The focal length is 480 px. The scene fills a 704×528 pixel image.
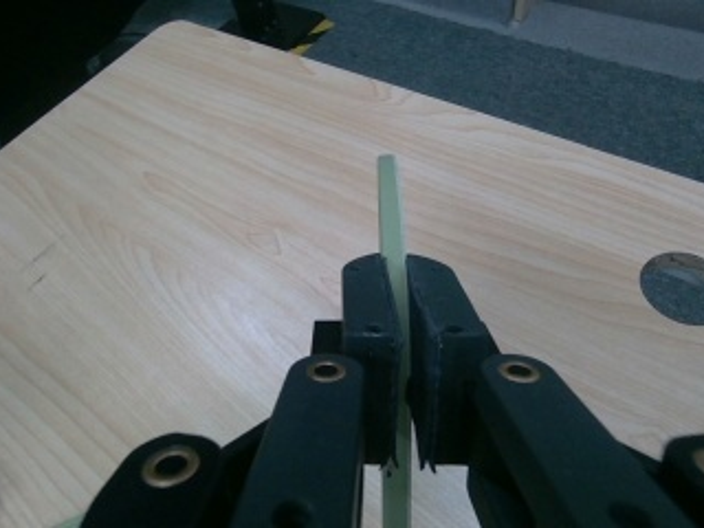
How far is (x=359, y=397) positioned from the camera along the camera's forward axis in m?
0.066

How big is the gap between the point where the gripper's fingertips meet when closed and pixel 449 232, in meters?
0.223

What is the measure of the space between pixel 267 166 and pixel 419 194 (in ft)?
0.414

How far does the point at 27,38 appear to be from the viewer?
4.018 feet

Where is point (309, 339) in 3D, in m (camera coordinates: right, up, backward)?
(-0.027, -0.047, -0.298)

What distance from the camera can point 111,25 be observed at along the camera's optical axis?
139.2cm

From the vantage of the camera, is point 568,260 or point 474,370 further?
point 568,260

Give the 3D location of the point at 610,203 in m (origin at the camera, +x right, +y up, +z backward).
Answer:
(0.173, 0.041, -0.320)

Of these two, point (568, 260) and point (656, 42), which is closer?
point (568, 260)

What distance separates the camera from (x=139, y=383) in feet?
0.978

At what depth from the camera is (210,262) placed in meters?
0.341

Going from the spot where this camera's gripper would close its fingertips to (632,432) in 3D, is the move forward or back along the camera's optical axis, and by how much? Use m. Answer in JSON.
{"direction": "forward", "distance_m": 0.132}

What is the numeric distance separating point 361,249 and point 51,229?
254mm

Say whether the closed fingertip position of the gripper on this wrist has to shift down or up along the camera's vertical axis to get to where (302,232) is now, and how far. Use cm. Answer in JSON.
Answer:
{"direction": "up", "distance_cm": 2.9}

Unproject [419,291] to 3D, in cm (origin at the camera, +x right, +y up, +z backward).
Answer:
(1.3, -0.5, -9.1)

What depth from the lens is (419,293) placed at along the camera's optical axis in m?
0.090

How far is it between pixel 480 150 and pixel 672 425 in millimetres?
216

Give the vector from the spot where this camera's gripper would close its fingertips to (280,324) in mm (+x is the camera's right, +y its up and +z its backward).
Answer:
(-54, -32, -194)

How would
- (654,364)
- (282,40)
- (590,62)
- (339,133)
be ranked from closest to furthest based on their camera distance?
(654,364) → (339,133) → (590,62) → (282,40)

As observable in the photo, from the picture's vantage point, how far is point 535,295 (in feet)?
0.957

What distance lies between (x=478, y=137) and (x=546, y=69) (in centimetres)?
109.5

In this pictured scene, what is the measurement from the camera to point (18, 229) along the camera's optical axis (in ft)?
1.270

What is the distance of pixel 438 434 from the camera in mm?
78

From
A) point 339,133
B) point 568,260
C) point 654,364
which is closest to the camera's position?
point 654,364

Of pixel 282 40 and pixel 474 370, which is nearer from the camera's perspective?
pixel 474 370

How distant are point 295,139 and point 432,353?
1.132 feet

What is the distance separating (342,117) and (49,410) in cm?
30.1
